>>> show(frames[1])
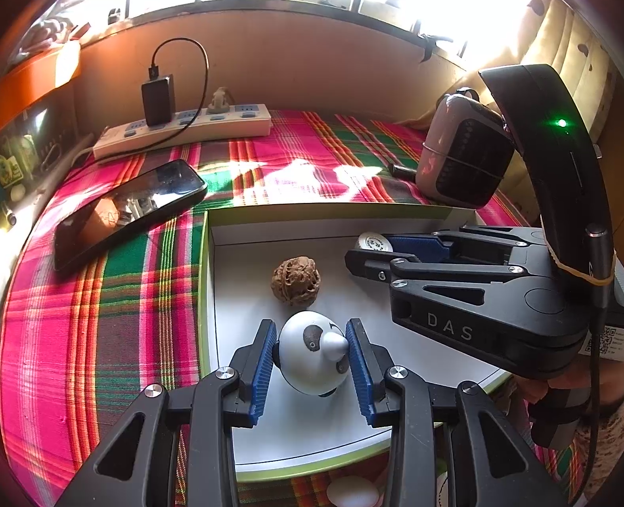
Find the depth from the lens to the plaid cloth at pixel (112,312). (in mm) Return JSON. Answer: {"value_mm": 119}
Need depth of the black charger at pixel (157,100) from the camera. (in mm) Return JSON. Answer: {"value_mm": 218}
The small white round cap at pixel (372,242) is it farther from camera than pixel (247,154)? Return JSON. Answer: {"value": false}
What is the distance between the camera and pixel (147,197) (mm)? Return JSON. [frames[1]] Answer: {"value_mm": 175}
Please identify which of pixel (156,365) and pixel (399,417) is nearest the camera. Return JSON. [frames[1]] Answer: {"value": "pixel (399,417)"}
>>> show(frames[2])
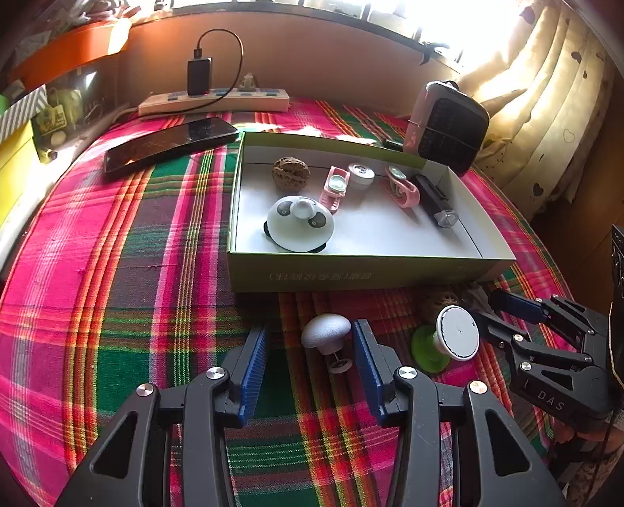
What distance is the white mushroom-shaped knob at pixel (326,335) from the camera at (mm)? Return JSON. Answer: {"value_mm": 108}
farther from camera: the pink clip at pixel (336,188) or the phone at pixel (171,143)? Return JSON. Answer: {"value": "phone"}
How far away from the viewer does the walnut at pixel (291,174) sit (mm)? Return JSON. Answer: {"value_mm": 187}
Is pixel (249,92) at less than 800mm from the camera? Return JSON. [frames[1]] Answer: {"value": true}
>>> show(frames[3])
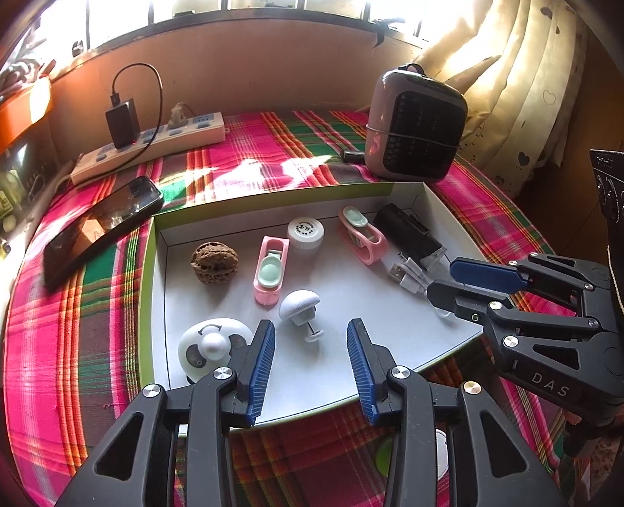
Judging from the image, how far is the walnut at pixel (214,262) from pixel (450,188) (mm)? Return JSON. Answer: {"value_mm": 313}
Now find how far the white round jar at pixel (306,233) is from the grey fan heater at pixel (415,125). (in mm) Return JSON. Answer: {"value_mm": 170}
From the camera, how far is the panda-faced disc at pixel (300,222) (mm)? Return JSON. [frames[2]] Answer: {"value_mm": 155}
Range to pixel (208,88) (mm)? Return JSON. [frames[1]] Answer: {"value_mm": 334}
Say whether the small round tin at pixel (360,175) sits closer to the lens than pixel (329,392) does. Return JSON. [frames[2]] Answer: {"value": false}
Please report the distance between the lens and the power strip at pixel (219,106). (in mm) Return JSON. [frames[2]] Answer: {"value_mm": 316}
